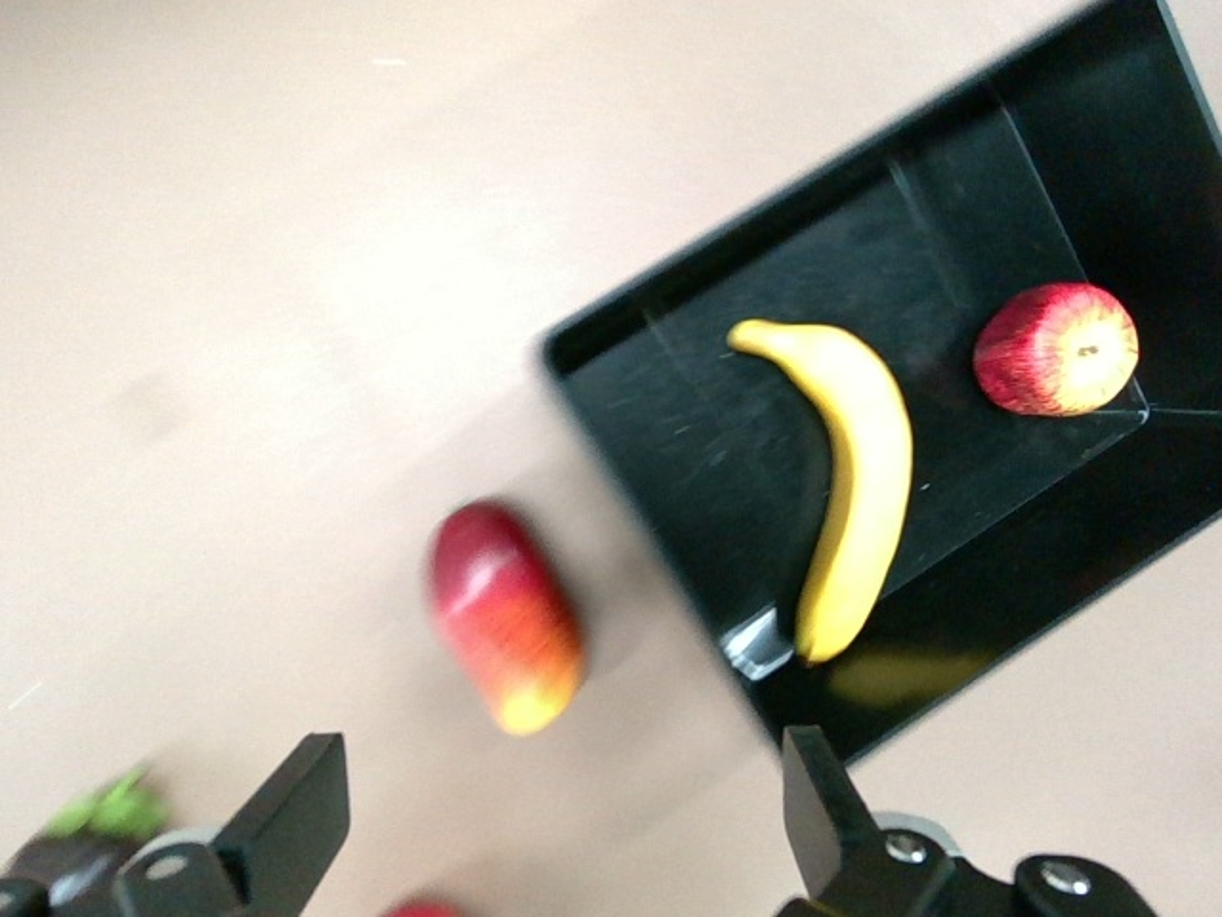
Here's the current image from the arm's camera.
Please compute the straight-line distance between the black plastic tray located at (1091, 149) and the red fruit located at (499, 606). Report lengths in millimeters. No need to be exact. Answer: roughly 390 millimeters
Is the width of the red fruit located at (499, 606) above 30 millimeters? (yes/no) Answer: yes
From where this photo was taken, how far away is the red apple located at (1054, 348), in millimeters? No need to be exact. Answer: roughly 376 millimeters
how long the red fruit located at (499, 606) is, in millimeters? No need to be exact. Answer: roughly 117 millimeters
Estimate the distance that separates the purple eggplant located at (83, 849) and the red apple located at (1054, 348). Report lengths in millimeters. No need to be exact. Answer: roughly 536 millimeters
